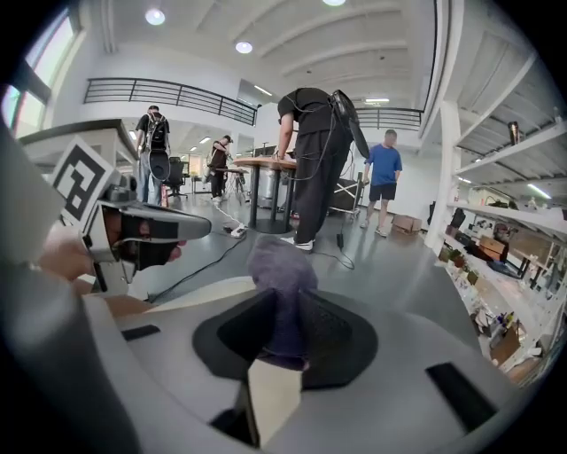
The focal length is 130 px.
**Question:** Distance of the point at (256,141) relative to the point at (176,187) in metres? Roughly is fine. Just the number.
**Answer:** 3.4

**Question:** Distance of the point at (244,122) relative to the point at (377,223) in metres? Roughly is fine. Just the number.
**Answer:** 5.8

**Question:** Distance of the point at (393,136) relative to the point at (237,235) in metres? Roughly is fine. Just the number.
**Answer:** 2.5

